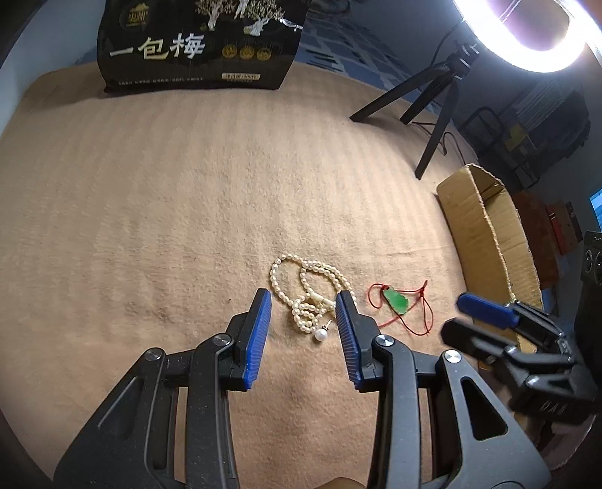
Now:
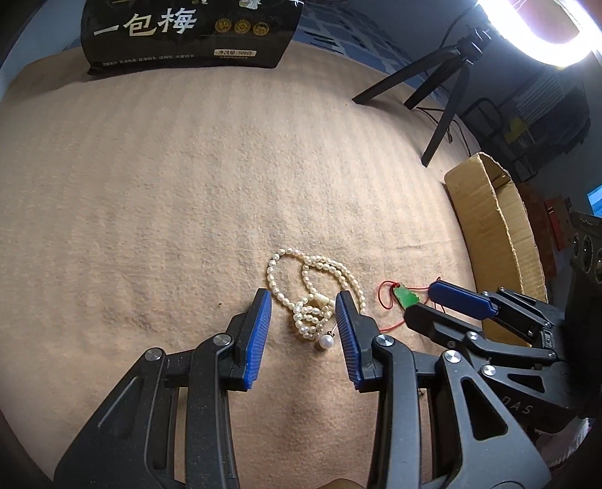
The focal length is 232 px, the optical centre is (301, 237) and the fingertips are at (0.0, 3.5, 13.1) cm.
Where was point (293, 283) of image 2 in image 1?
[292, 283]
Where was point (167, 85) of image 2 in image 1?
[179, 106]
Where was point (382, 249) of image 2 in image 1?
[373, 255]
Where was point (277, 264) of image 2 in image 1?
[278, 267]
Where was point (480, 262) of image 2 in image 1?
[471, 267]
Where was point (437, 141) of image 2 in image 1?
[430, 155]
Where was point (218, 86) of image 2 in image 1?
[226, 108]
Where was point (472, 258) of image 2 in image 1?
[463, 263]
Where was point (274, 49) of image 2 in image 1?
[276, 72]
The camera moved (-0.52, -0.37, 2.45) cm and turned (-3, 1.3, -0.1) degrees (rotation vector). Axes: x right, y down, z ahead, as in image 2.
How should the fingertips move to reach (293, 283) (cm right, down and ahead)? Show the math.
Same point in image 1: (292, 283)
Lens distortion: small
Without the rotation = (292, 283) rotated by (3, -1.3, 0.1) degrees = (287, 271)
Shift in y = 271 - 283 = -12 px
Pixels from centre = 271 - 237 = 34 px
Depth = (focal length * move down - pixels from centre * move ahead) / shift = (232 * (-0.37) - 34 * 2.45) / (-12) = (-85.84 - 83.3) / (-12) = -169.14 / (-12) = 14.1 cm
Right of the camera = (x - centre x) * depth / focal length = (293 - 301) * 14.1 / 232 = -0.5 cm
Down from the camera = (y - centre y) * depth / focal length = (283 - 237) * 14.1 / 232 = 2.8 cm
From the fingertips = (right, down, depth) - fingertips = (-0.5, 2.8, 14.1) - (0.0, 3.5, 13.1) = (-0.5, -0.7, 1.0) cm
Between the fingers? maybe
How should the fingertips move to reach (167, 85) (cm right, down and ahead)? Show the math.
Same point in image 1: (179, 106)
Lens distortion: too large to triangulate
Depth: about 15.9 cm
Right of the camera: about -12.9 cm
Down from the camera: about -14.6 cm
From the fingertips = (right, down, depth) - fingertips = (-12.9, -14.6, 15.9) - (0.0, 3.5, 13.1) = (-12.9, -18.1, 2.8) cm
Between the fingers? no
